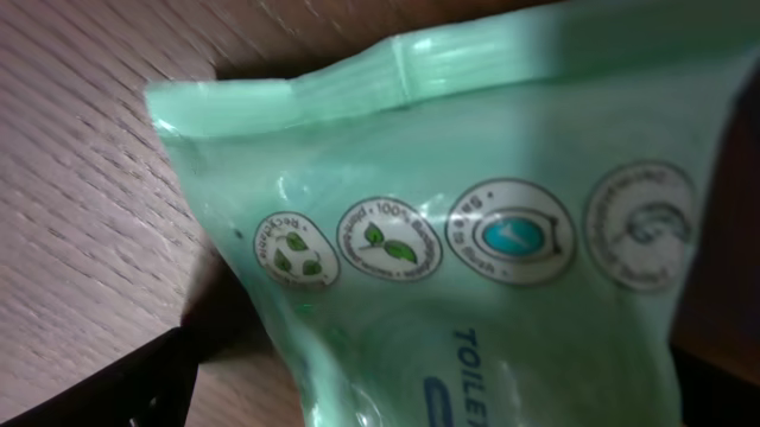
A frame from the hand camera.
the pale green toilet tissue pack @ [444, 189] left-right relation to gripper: right
